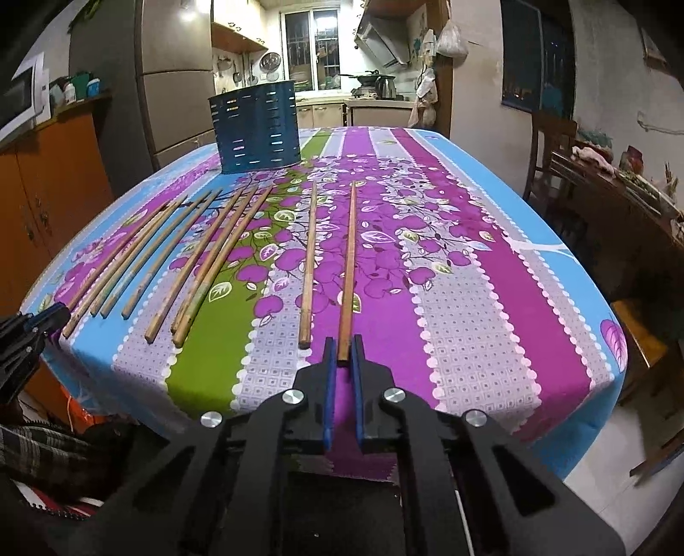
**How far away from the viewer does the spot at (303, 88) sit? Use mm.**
2813 millimeters

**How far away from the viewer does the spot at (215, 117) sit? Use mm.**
322 millimeters

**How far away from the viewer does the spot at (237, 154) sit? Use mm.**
363 millimeters

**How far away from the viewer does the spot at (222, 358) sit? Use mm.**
130 millimeters

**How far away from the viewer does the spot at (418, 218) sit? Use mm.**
235 millimeters

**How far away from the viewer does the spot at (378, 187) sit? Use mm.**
295 millimeters

